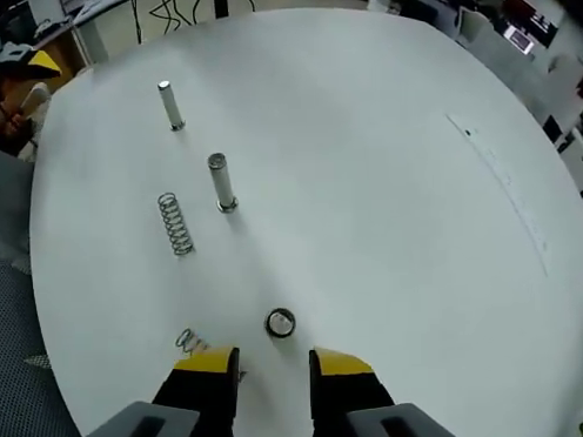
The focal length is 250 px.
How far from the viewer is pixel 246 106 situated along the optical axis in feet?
0.839

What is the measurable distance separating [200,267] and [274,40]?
0.386 m

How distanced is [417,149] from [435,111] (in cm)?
12.0

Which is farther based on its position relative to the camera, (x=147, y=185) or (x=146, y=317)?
(x=147, y=185)

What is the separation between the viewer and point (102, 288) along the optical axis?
155mm

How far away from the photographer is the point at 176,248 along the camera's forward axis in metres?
0.178

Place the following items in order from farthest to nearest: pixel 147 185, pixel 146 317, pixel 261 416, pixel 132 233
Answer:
pixel 147 185, pixel 132 233, pixel 146 317, pixel 261 416

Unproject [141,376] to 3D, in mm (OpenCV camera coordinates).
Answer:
(-108, 115, 131)

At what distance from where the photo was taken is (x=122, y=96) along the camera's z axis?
26.1 cm

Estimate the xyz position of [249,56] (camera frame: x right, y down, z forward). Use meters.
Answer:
(-0.055, -0.243, 0.312)

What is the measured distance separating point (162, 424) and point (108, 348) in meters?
0.147

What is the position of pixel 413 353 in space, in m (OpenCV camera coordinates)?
(0.100, 0.103, 0.160)

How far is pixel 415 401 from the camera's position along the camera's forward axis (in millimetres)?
142

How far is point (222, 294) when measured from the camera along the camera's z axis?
0.167 m

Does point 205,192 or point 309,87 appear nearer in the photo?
point 205,192

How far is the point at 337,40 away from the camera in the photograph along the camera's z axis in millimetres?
373

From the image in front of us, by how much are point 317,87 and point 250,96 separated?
8.6 centimetres

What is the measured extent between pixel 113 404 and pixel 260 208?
206 millimetres

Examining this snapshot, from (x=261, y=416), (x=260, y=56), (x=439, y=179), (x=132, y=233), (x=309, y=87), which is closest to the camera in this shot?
(x=261, y=416)

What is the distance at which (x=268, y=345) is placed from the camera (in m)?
0.155

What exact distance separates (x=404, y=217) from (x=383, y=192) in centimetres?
3.1

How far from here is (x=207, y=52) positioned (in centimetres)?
31.7

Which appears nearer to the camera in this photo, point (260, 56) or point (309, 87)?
point (309, 87)
